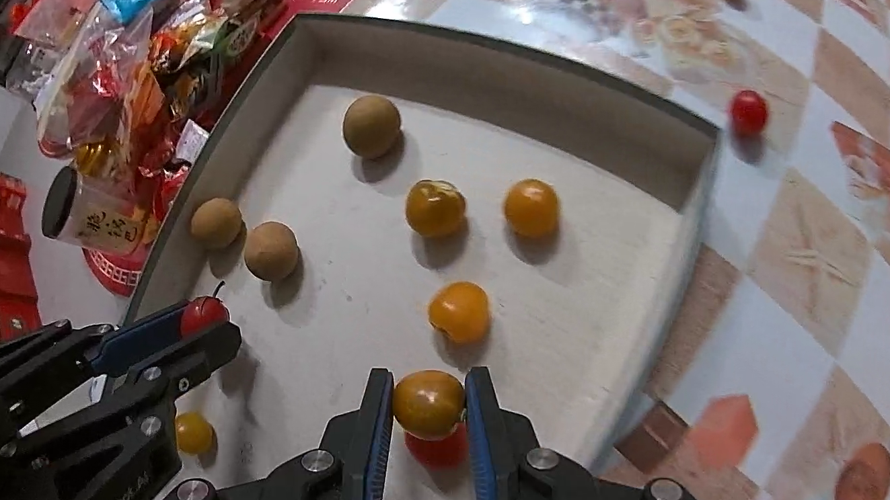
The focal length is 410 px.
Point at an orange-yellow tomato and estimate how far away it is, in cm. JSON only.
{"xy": [457, 308], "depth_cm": 14.0}
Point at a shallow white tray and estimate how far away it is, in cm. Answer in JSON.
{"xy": [584, 306], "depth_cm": 14.6}
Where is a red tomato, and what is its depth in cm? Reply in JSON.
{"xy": [748, 111], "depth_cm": 12.4}
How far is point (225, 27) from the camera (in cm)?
42.3
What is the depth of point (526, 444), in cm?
8.4
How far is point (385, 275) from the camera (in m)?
0.17
